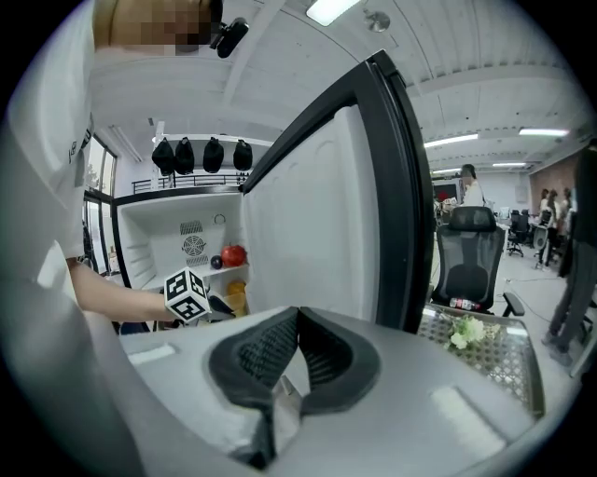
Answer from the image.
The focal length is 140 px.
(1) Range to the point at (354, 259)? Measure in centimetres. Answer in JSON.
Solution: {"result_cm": 10.6}
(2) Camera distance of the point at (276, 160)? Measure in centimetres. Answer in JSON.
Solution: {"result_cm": 20.2}
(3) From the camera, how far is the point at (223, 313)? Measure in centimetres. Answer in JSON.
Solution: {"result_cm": 30.6}
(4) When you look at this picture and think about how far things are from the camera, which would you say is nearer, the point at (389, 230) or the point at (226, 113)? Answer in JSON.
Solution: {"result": "point at (389, 230)"}
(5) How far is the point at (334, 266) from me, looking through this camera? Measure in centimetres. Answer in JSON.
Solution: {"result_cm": 14.5}
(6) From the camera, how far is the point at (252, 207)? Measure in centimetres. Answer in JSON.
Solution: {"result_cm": 34.7}
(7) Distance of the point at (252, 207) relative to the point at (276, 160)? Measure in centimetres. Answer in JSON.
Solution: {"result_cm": 17.4}
